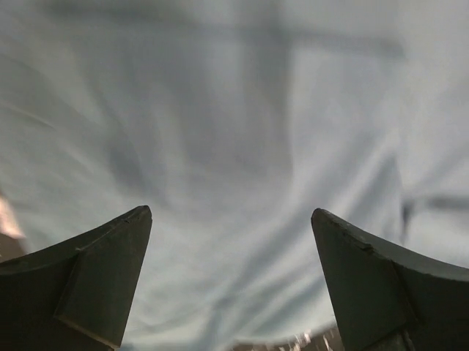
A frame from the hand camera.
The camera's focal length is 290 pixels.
> Distance from the end of the fingers to the cloth at 237,116, please. Use cm.
That's about 5.4 centimeters.
